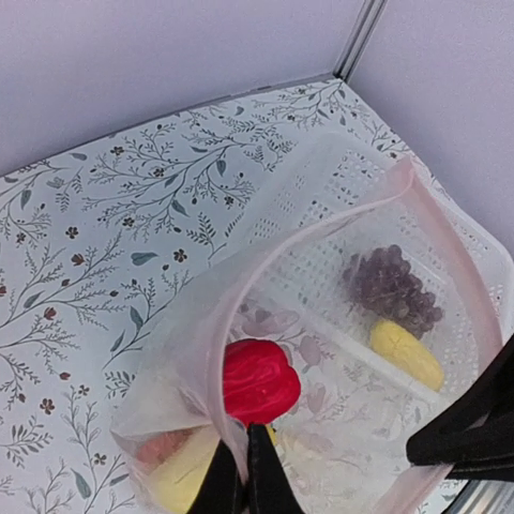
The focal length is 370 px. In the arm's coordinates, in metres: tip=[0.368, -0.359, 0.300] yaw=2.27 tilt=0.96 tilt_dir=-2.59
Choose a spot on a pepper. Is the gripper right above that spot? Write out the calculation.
Pepper: pixel (262, 388)
Spot straight below the gripper: (185, 434)
Offset right in the image: about 0.049 m
Offset up in the image: about 0.037 m
Image right, in the arm's axes = (cos(yaw), sin(yaw)) = (cos(2.27), sin(2.27)) = (-0.644, 0.765)
Image up, in the arm's axes = (-sin(yaw), cos(yaw)) = (-0.765, -0.644)
Move = offset right * image right + offset up * image up = 0.049 * (-0.644, 0.765) + 0.037 * (-0.765, -0.644) = (-0.060, 0.014) m
Target = tip + move = (0.368, -0.359) + (-0.060, 0.014) = (0.308, -0.345) m
Distance to move = sqrt((-0.060)^2 + 0.014^2) = 0.062 m
Lined up (within 0.02 m)? 0.062 >= 0.02, so no
